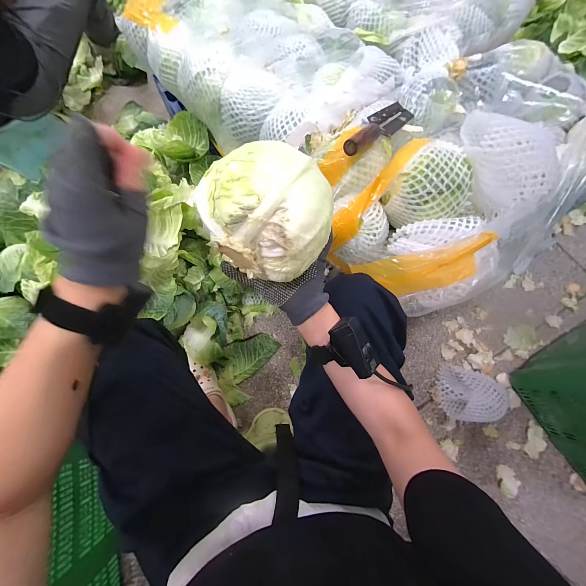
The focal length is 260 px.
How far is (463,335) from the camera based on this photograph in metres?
0.810

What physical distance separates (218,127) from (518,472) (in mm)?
1208

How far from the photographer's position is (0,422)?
201mm

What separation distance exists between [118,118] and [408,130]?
116.0 cm

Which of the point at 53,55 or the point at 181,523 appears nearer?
the point at 181,523

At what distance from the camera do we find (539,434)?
2.338ft

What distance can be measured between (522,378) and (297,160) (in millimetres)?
893

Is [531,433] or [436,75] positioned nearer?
[436,75]

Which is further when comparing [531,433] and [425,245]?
[531,433]

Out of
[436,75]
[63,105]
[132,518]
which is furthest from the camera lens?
[63,105]

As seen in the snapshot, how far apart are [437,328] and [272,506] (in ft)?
2.361

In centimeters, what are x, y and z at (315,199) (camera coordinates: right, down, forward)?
(2.2, -9.0, 24.8)

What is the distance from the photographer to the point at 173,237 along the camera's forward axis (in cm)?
61.5

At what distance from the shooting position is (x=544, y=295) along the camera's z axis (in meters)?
0.857

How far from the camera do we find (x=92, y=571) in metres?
0.522

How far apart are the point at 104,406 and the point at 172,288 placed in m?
0.373

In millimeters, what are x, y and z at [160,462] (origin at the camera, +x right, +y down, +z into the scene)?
(-166, 213, 324)

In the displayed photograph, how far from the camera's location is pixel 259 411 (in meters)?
0.737

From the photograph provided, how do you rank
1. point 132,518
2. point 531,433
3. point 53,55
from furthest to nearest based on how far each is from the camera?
point 53,55 → point 531,433 → point 132,518

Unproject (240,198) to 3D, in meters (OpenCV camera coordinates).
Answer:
(-0.048, -0.086, 0.234)

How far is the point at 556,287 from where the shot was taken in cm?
88.2

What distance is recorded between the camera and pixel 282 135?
56.9cm

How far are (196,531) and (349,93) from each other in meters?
0.836
